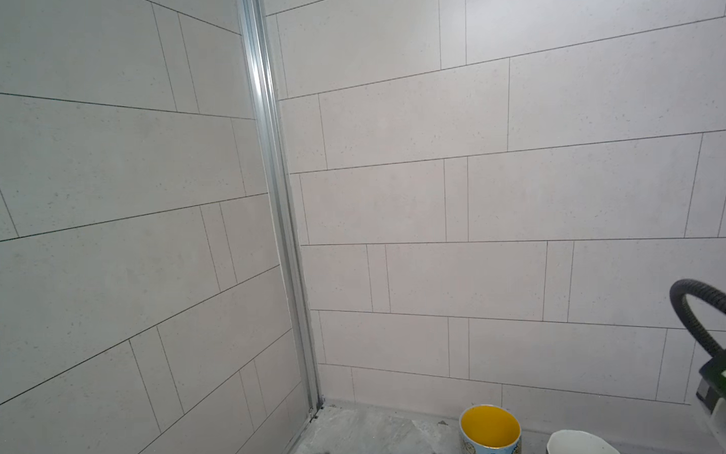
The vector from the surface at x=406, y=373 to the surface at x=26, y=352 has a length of 56.0 cm.
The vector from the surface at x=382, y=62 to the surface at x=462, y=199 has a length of 24.0 cm.
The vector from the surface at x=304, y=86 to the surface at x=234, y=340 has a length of 42.4 cm.
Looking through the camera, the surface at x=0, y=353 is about 30.8 cm away.
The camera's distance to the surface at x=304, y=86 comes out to 63.3 cm.
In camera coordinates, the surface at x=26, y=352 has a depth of 32.5 cm.
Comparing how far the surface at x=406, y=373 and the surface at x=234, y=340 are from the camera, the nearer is the surface at x=234, y=340.
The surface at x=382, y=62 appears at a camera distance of 57.8 cm.
